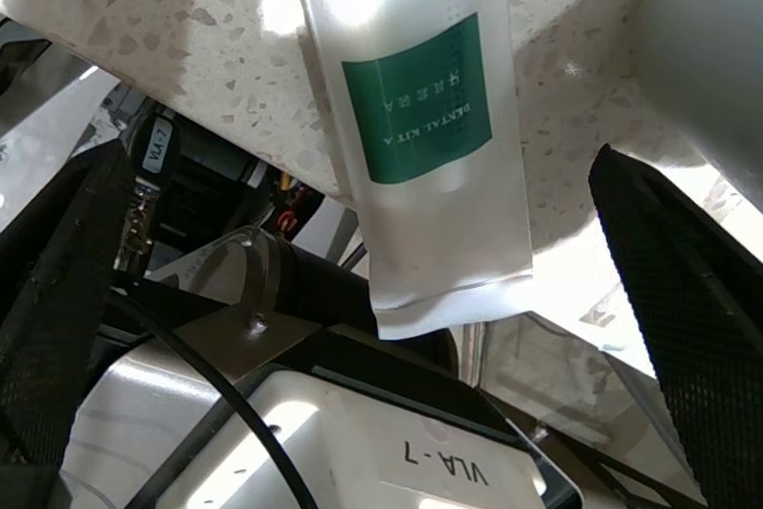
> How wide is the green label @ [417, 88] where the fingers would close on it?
2.6cm
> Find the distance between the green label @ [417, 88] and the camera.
11.8cm
